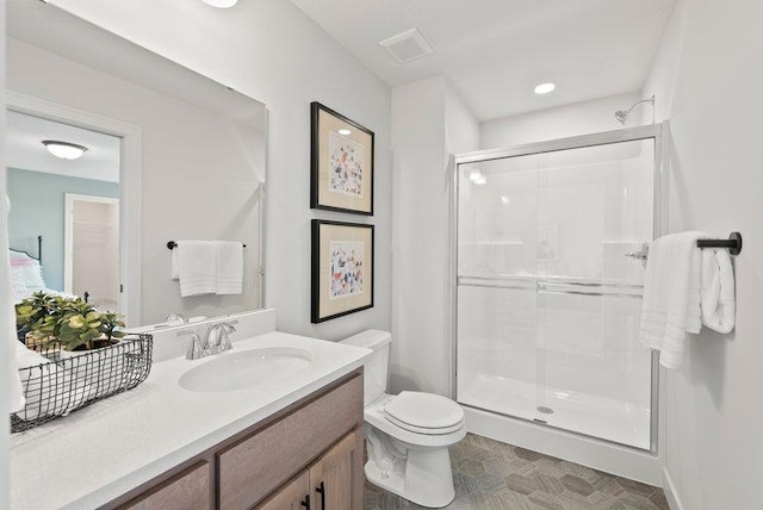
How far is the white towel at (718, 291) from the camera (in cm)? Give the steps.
Opposite edges: (718, 248), (718, 332)
Physical span ≈ 26.7 cm
Apparent span = 332 - 248 = 84 px
Focal length ≈ 350 px
Depth = focal length * physical span / apparent span = 350 * 26.7 / 84 = 111.2 cm
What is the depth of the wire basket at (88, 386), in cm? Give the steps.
Opposite edges: (10, 415), (152, 358)
Physical span ≈ 35.2 cm
Apparent span = sqrt((152 - 10)^2 + (415 - 358)^2) = 153 px
Depth = focal length * physical span / apparent span = 350 * 35.2 / 153 = 80.5 cm
